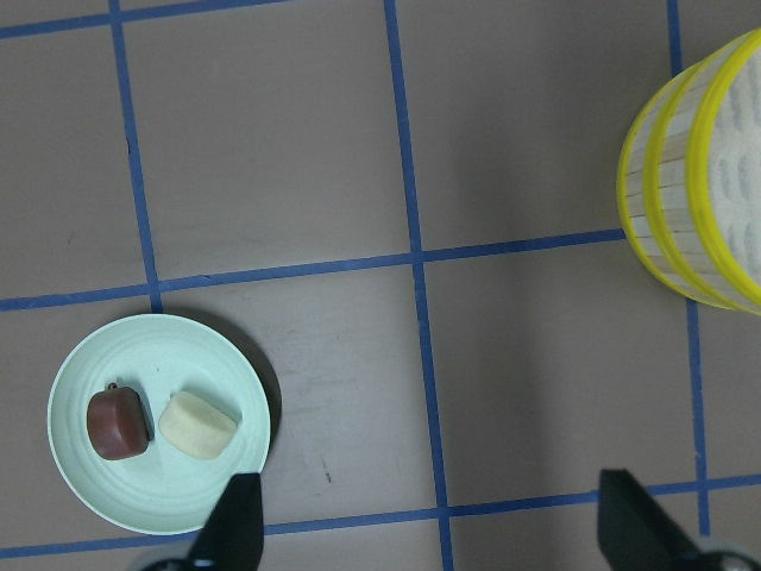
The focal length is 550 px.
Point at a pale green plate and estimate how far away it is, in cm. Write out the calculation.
Pixel: (162, 490)
Edge pixels: (76, 493), (234, 347)
Apparent span = sqrt((234 - 76)^2 + (493 - 347)^2) = 215 px
Actual span: about 19.8 cm
Distance = focal length * actual span / apparent span = 550 * 19.8 / 215 = 50.7 cm
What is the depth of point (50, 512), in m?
0.523
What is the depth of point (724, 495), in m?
0.508
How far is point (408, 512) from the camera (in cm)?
51.6
